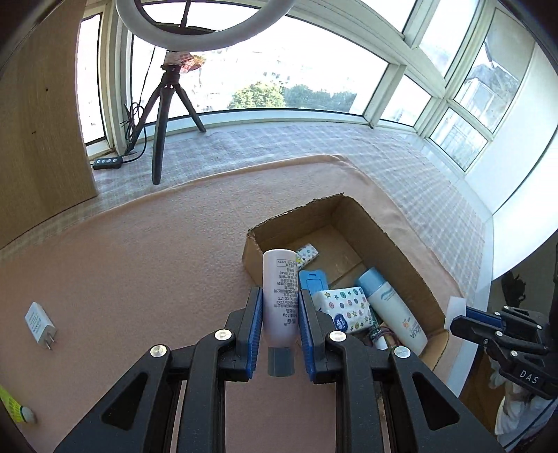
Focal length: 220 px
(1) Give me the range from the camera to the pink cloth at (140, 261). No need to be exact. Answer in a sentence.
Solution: From where the picture was taken, the pink cloth at (140, 261) is about 0.22m away.
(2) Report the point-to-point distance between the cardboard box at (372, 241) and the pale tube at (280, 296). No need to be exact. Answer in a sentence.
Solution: The actual distance between the cardboard box at (372, 241) and the pale tube at (280, 296) is close to 0.22m.
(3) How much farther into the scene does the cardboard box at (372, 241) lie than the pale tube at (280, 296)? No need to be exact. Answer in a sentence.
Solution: The distance from the camera to the cardboard box at (372, 241) minus the distance to the pale tube at (280, 296) comes out to 0.18m.
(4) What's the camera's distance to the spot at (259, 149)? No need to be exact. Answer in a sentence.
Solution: The picture puts the spot at (259, 149) at a depth of 0.43m.
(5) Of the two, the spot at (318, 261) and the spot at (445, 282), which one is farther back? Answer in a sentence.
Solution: Of the spot at (318, 261) and the spot at (445, 282), the one sitting further away is the spot at (445, 282).
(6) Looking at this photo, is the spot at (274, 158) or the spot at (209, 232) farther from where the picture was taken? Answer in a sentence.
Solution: In this photo, of the spot at (274, 158) and the spot at (209, 232), the more distant one is the spot at (274, 158).
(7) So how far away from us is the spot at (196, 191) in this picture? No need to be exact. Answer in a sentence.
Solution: The distance from the camera to the spot at (196, 191) is 0.31m.
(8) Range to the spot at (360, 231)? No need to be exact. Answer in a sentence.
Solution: The spot at (360, 231) sits 0.30m from the camera.
